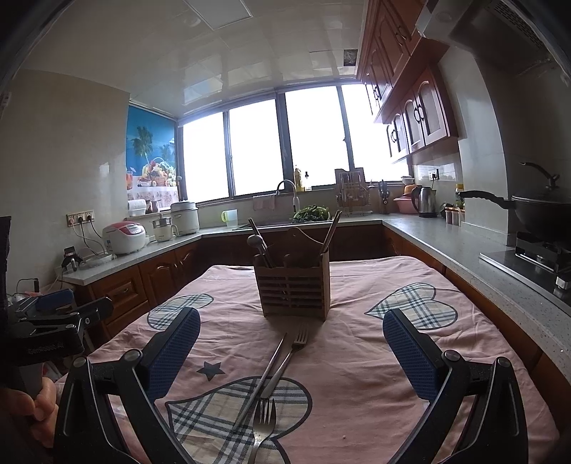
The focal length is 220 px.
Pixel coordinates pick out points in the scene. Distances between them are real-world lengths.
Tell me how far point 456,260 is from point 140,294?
1468 millimetres

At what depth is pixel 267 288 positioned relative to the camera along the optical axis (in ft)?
1.48

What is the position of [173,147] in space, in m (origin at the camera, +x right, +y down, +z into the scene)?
(-1.439, -1.199, 2.233)

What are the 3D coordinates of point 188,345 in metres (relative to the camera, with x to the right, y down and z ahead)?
(-0.049, 0.048, 0.089)

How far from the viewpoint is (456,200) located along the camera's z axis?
1089mm

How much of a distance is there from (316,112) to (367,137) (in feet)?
1.99

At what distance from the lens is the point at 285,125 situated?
211.4cm

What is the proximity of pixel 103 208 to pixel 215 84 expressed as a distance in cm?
157.0

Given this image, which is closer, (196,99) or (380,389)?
(380,389)

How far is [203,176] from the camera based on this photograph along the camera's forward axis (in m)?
2.41

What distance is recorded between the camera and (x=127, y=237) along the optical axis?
1.13 meters

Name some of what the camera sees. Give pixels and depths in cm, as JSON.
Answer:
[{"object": "thin metal utensil", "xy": [264, 374], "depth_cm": 28.3}]

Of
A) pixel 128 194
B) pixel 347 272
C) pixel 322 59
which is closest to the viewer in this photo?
pixel 347 272

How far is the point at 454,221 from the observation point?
3.163ft

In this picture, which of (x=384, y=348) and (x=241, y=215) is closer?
(x=384, y=348)

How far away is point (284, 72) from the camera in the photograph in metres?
1.67

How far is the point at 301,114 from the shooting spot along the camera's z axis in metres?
2.08

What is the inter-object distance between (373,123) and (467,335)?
7.011 feet
